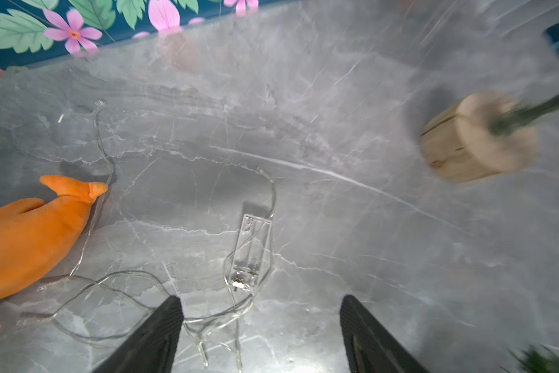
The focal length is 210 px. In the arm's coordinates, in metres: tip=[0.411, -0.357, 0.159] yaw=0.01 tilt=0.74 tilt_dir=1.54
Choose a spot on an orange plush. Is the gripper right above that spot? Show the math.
Orange plush: pixel (25, 239)
Spot straight below the gripper: (260, 272)
Gap right in the picture ≈ -0.220 m
Gap up in the picture ≈ 0.032 m
Picture right, in the arm's axes = (cos(yaw), sin(yaw)) = (cos(0.01), sin(0.01)) = (1.000, 0.010)
Picture up, in the arm's axes = (-sin(yaw), cos(yaw)) = (-0.010, 1.000)
Move = gap right × picture right + gap up × picture up = -0.220 × (1.000, 0.010) + 0.032 × (-0.010, 1.000) = (-0.220, 0.030) m
Target = tip + move = (0.411, -0.357) + (-0.220, 0.030) = (0.191, -0.327) m
Length of the move = √((-0.220)² + 0.030²) = 0.222 m
Lined up (within 0.02 m)? 0.222 ≥ 0.02, so no
